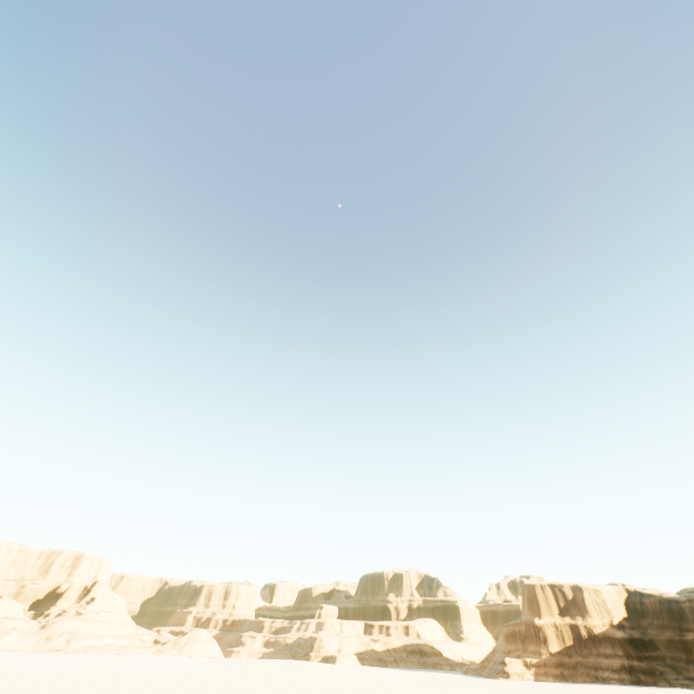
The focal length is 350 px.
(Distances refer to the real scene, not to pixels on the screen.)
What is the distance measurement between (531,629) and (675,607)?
84.5 ft

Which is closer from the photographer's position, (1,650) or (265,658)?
(1,650)

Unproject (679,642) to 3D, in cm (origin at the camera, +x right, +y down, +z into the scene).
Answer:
(5756, 5117, 6009)

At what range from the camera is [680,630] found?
201ft

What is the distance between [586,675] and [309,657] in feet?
169

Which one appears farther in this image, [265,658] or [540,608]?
[265,658]

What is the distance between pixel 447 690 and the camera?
44969 millimetres

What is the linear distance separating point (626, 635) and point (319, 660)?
5783 centimetres

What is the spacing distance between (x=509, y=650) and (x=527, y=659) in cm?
352

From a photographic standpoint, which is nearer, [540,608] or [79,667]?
[79,667]

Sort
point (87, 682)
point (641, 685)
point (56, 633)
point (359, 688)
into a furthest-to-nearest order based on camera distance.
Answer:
point (56, 633)
point (641, 685)
point (359, 688)
point (87, 682)

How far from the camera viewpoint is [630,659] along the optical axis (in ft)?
191

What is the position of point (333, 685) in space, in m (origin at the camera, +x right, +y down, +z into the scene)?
(-1.69, 42.18, 43.19)

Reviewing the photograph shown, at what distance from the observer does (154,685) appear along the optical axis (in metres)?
35.4

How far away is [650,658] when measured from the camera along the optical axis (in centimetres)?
5872

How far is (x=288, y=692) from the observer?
3588 cm

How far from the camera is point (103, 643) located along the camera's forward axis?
73.6 meters

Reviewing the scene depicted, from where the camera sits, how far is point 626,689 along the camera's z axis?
163 feet

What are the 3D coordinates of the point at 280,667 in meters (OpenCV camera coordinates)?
(-12.26, 58.90, 63.78)

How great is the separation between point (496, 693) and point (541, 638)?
27.8m

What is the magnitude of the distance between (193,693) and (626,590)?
81056 millimetres

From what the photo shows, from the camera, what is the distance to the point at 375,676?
58.5m

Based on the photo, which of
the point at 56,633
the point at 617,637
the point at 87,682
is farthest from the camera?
the point at 56,633
